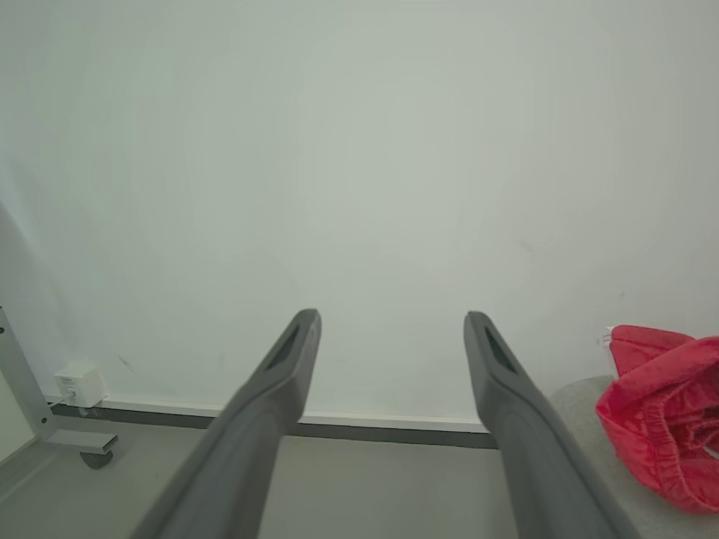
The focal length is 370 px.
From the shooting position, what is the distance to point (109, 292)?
834 millimetres

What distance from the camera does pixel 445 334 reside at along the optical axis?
66.0 cm

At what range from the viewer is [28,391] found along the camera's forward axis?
30.93 inches

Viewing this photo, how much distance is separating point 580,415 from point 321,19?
2.077 ft

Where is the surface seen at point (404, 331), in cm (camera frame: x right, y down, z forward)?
(8.4, 11.7, 67.9)

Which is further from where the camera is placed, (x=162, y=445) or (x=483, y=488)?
(x=162, y=445)

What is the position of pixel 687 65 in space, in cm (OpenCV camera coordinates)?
(44.1, -27.9, 45.2)

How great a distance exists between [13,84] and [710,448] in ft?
3.82

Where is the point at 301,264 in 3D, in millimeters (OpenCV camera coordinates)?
(-108, -8, 694)

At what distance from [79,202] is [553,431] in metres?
0.95

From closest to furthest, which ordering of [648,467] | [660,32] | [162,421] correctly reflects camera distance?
[648,467], [660,32], [162,421]

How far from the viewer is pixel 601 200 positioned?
0.53 metres

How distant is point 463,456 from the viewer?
703 mm

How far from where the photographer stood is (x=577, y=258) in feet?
1.84

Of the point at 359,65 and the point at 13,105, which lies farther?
the point at 13,105

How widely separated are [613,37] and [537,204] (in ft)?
0.78

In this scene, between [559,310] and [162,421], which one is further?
[162,421]

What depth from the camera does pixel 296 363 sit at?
0.09 metres

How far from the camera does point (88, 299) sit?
2.816ft

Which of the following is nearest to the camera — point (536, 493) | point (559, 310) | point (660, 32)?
point (536, 493)

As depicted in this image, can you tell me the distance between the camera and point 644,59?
46.5 centimetres

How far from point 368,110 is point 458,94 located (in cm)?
14.0

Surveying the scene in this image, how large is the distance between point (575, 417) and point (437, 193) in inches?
15.11
